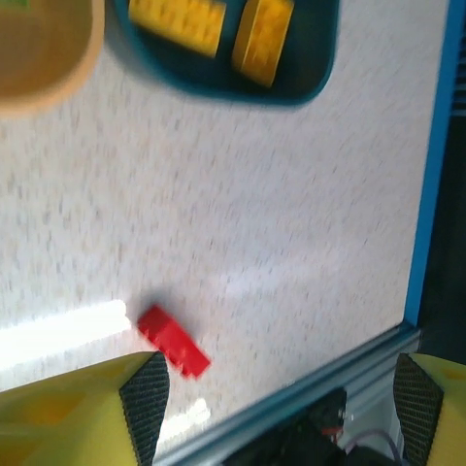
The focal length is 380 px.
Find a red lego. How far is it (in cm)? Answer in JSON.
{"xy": [162, 330], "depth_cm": 27.9}
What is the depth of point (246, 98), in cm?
24.1
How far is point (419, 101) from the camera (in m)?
0.498
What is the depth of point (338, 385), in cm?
52.2
